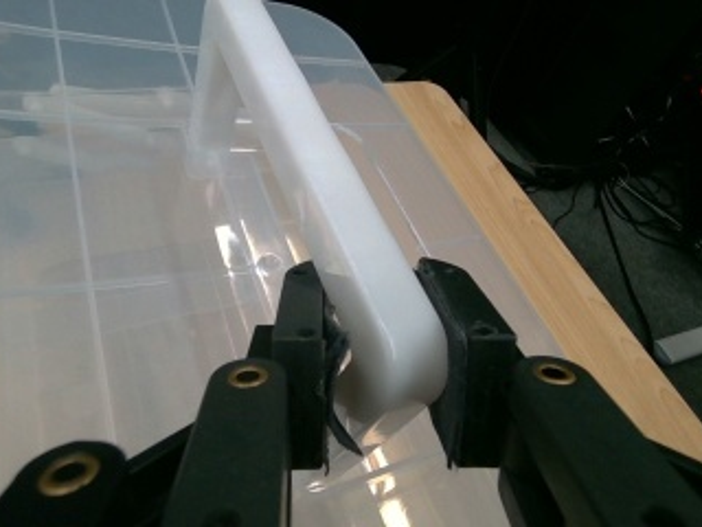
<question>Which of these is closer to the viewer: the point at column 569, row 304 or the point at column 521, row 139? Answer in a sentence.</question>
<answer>Pretty sure it's the point at column 569, row 304.</answer>
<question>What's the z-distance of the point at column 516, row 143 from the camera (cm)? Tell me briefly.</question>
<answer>Depth: 164.7 centimetres.</answer>
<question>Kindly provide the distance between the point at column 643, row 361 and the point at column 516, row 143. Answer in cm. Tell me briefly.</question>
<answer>Just about 137.3 centimetres.</answer>
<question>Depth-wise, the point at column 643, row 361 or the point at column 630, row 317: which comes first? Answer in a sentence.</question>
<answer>The point at column 643, row 361 is closest.</answer>
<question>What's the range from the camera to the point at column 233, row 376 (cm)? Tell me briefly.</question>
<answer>Approximately 7.1 centimetres.</answer>
